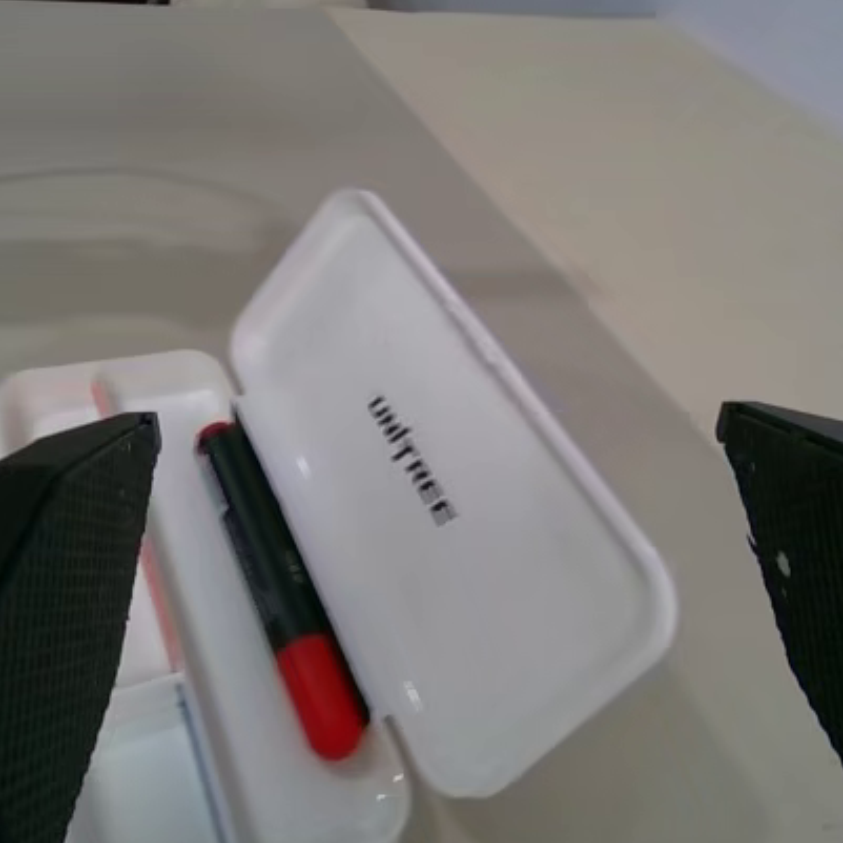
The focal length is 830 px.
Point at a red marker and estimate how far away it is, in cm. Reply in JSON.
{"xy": [280, 600], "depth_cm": 25.5}
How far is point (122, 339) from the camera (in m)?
0.357
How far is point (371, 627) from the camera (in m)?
0.255
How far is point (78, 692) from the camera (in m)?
0.074
